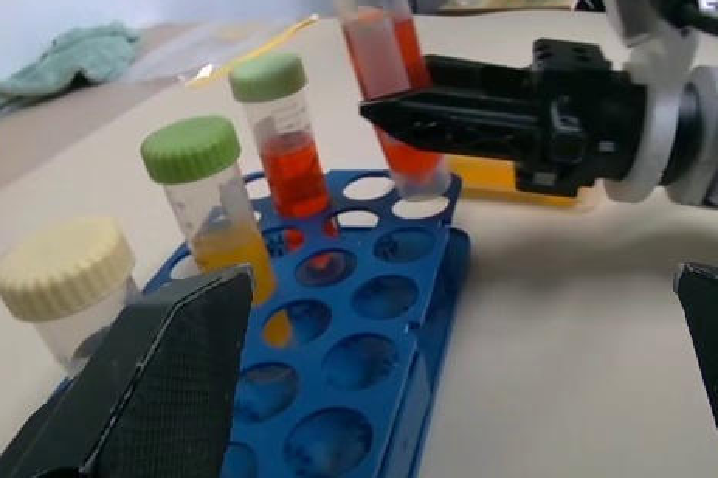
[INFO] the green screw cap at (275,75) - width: 34 millimetres
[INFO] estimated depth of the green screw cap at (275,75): 272 millimetres
